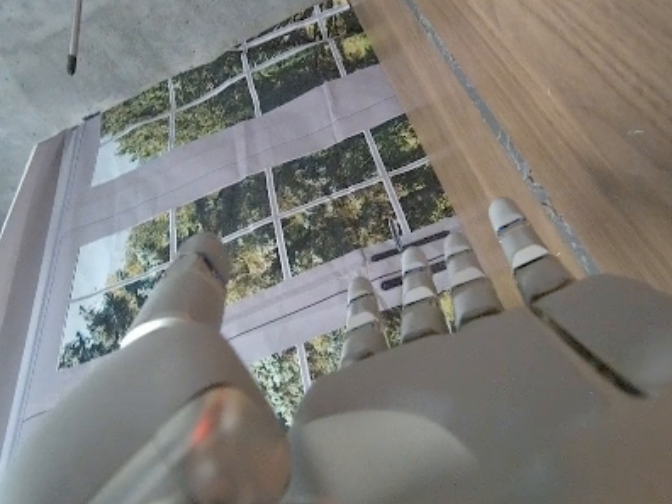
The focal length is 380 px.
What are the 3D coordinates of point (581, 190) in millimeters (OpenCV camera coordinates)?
(146, -33, 213)

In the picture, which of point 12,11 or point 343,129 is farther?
point 12,11

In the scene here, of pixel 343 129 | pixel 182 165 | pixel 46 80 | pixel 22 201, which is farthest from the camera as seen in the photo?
pixel 46 80

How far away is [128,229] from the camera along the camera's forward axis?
761 mm

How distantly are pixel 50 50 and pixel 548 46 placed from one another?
3.730 ft

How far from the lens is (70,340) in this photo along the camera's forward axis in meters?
0.671

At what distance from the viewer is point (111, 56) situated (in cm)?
97.9

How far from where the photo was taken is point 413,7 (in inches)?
16.16

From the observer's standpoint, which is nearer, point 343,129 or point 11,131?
point 343,129

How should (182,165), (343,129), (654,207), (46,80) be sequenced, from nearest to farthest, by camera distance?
(654,207) < (343,129) < (182,165) < (46,80)

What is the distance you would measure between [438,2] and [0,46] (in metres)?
1.058

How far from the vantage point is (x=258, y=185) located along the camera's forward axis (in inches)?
28.00

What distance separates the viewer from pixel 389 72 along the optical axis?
27.18 inches

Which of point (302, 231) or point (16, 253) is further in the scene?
point (16, 253)

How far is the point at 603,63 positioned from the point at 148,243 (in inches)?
28.94

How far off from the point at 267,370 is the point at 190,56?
2.706ft

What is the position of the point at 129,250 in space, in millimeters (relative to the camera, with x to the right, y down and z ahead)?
(-379, -4, 733)

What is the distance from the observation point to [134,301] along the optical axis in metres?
0.672

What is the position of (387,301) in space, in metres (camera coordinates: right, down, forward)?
(0.075, 0.064, 0.533)

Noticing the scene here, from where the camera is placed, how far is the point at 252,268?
0.629 metres

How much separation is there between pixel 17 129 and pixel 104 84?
0.270m

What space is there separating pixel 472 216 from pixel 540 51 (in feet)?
0.947

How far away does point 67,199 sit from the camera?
2.843ft
